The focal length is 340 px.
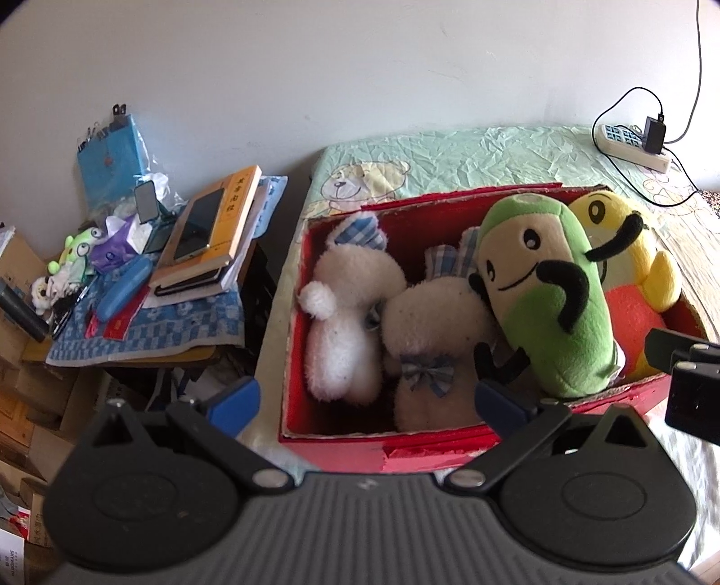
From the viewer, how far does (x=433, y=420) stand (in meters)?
0.204

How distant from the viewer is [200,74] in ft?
1.656

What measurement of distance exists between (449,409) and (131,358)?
0.478 metres

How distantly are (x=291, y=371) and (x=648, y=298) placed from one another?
252mm

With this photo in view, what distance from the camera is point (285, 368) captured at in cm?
19.2

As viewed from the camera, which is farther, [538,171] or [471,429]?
[538,171]

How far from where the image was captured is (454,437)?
0.156m

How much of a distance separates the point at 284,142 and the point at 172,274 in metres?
0.377

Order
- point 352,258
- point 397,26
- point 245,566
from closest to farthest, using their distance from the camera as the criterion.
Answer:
point 245,566 → point 352,258 → point 397,26

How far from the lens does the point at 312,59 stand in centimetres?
50.8

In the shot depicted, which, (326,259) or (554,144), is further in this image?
(554,144)

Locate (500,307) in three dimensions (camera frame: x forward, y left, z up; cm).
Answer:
(17.7, -7.2, -0.4)

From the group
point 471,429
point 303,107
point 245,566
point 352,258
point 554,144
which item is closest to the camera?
point 245,566

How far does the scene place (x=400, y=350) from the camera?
8.39 inches

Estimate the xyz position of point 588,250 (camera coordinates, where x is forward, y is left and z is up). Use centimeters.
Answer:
(15.4, -11.9, 2.6)

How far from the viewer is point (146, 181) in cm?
55.6

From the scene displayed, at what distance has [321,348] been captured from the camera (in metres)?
0.212

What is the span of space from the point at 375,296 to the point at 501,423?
141 mm

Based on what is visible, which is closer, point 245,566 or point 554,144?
point 245,566

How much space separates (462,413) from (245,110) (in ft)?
2.254

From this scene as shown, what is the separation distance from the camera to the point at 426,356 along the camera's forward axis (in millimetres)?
207

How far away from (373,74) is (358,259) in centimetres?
49.5

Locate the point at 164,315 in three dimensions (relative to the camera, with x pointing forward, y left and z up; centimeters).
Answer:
(44.8, 32.0, -2.6)
